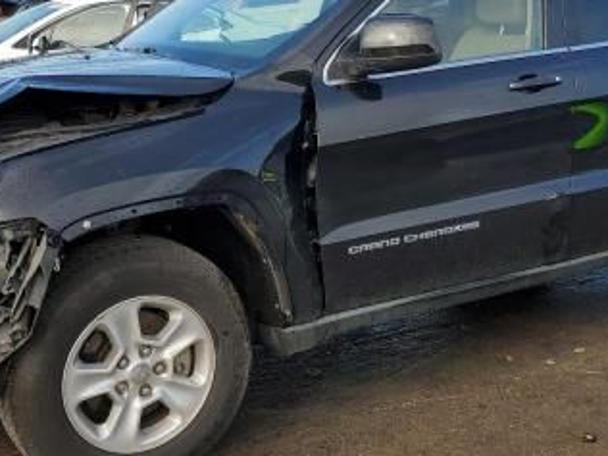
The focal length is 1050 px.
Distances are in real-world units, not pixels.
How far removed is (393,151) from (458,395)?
1.17 meters

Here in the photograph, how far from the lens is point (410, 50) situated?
383cm

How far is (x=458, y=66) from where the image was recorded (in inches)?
164

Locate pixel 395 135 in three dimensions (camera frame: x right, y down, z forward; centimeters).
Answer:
(34, -35, 395)

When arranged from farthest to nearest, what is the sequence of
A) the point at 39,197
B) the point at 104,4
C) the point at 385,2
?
the point at 104,4 → the point at 385,2 → the point at 39,197

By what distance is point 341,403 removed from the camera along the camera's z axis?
14.5 ft

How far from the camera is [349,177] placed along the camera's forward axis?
3.88m

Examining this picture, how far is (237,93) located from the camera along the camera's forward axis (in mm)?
3715

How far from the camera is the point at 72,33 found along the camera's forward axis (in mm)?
10162

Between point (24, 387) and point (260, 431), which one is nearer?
point (24, 387)

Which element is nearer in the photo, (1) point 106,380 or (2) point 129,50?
(1) point 106,380

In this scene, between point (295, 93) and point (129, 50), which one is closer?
point (295, 93)

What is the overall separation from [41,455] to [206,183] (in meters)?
1.03

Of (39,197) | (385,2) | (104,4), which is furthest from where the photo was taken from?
(104,4)

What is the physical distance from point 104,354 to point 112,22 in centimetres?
724

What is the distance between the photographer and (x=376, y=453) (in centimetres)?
395

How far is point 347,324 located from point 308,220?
1.50 feet

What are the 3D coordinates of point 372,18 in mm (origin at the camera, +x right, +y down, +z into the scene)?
(261, -801, 3981)

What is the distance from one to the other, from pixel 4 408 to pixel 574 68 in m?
2.67

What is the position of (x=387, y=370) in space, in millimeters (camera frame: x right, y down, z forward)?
(378, 641, 4775)

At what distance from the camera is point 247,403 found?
4.45 metres

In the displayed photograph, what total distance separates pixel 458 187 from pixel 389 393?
968 millimetres

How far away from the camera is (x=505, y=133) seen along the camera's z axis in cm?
425
